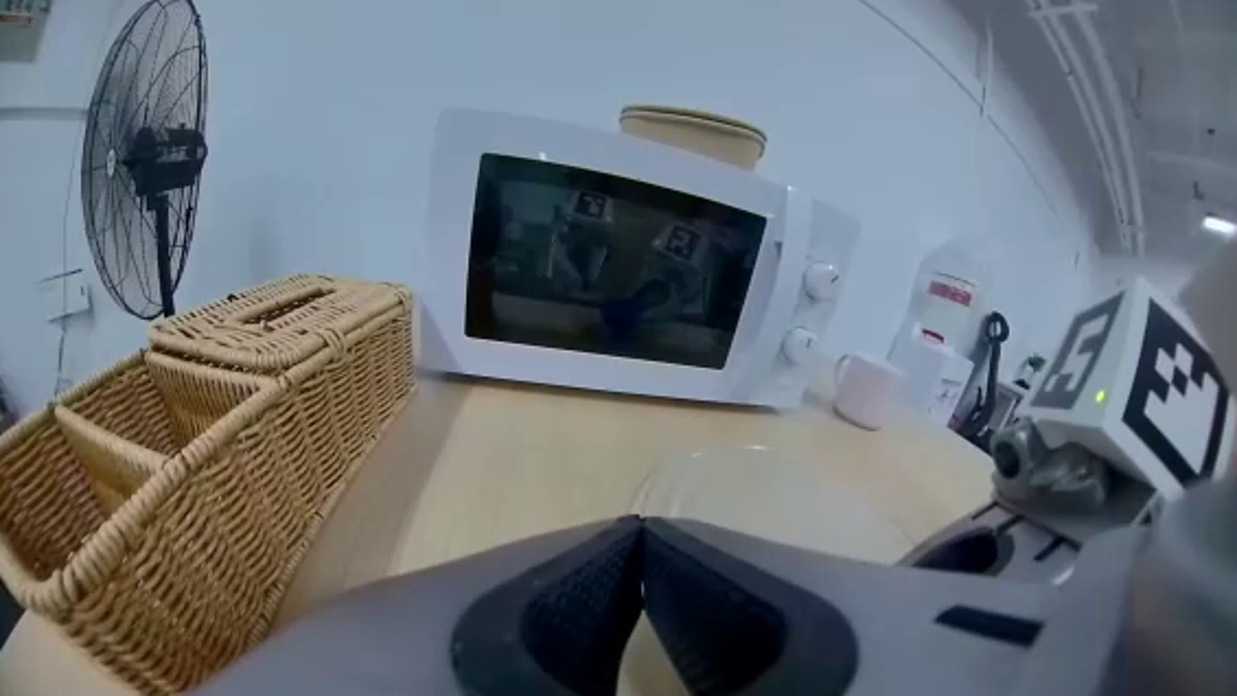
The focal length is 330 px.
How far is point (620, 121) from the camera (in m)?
0.333
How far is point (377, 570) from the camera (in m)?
0.128
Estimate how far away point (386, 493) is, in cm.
17.4
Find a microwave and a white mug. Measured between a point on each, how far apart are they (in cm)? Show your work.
Microwave: pixel (598, 261), depth ≈ 29.8 cm
White mug: pixel (865, 381), depth ≈ 41.6 cm
Offset in the image plane ≈ 38.1 cm
Depth offset = 41.6 - 29.8 = 11.8 cm
Distance = sqrt(offset in the image plane^2 + depth offset^2) = sqrt(38.1^2 + 11.8^2) = 39.9 cm
